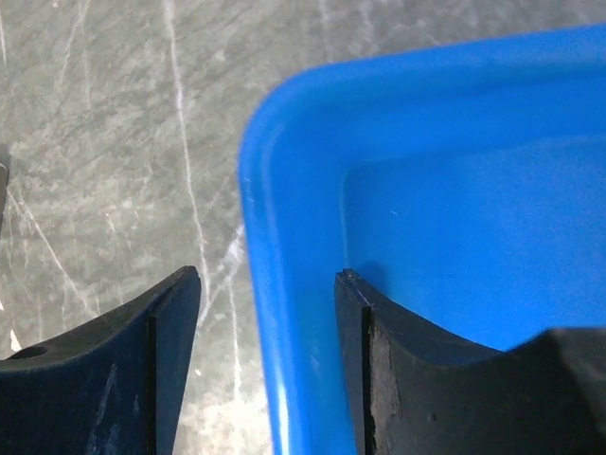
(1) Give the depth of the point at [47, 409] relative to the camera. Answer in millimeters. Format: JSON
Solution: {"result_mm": 54}
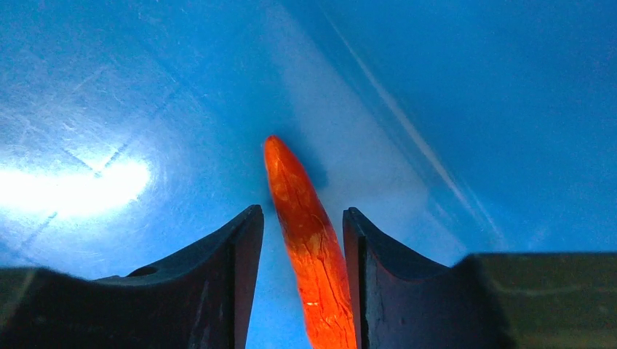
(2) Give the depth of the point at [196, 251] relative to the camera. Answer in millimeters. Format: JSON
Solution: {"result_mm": 91}
